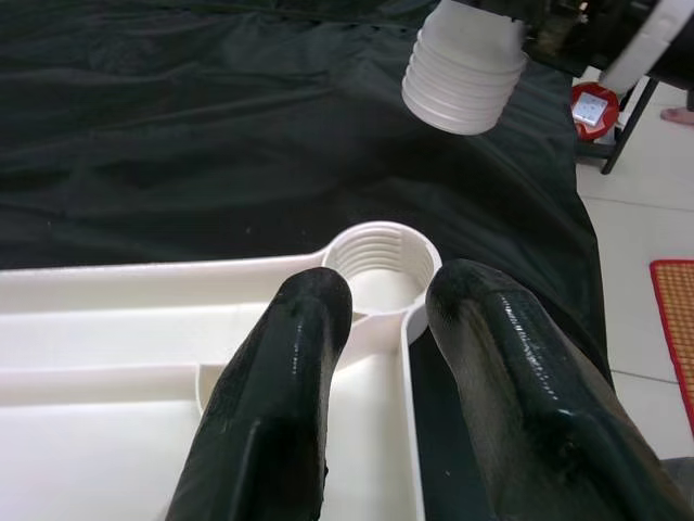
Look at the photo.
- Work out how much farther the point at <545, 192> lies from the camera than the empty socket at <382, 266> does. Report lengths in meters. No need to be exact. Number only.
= 0.06
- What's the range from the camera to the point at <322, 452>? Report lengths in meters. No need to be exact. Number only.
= 0.07
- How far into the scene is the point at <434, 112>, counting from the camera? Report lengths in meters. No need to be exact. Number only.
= 0.21
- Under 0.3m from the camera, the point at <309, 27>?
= No
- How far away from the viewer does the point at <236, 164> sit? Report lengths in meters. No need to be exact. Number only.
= 0.32
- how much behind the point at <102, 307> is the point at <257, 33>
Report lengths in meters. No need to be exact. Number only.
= 0.22
